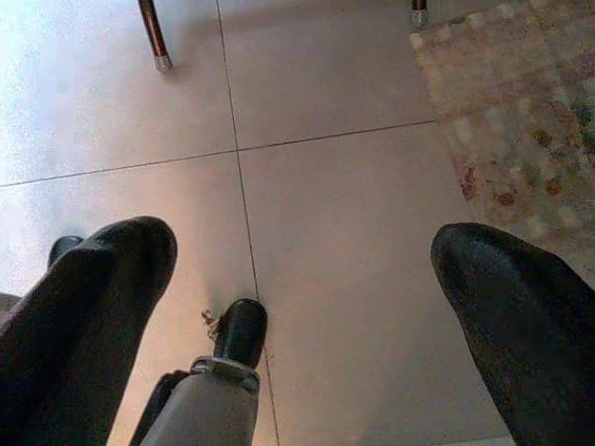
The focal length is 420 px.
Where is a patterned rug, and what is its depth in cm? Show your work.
Location: (518, 70)
Opposite edges: (509, 3), (587, 247)
Apparent span = √((587 - 509)² + (247 - 3)²) = 256 px
Physical span ≈ 41.1 cm
Distance = focal length · physical span / apparent span = 420 · 41.1 / 256 = 67.4 cm
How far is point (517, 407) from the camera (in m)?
0.071
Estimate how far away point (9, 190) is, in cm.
68.9
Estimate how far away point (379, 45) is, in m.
0.689
